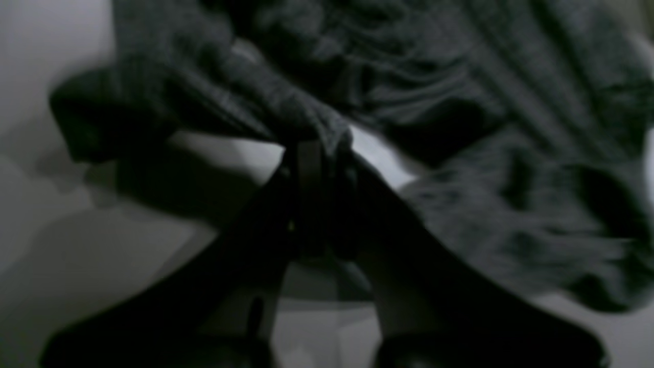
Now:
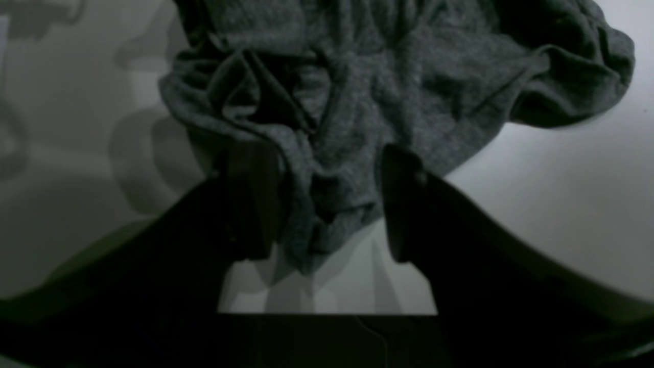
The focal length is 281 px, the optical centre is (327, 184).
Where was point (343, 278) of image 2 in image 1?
out of view
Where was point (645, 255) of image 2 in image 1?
out of view
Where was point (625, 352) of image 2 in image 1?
on the gripper
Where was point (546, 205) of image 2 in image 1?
out of view
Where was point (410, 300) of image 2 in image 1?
out of view
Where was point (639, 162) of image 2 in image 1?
out of view
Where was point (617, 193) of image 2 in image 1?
out of view
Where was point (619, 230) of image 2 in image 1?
out of view
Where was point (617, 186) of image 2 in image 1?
out of view
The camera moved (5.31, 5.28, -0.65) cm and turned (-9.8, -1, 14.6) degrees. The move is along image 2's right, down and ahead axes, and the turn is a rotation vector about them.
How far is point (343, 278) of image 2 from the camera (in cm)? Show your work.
In image 1: out of view, so can't triangulate
Estimated depth ~ 15.7 cm
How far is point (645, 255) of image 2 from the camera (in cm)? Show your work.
In image 1: out of view, so can't triangulate
Estimated depth ~ 20.4 cm
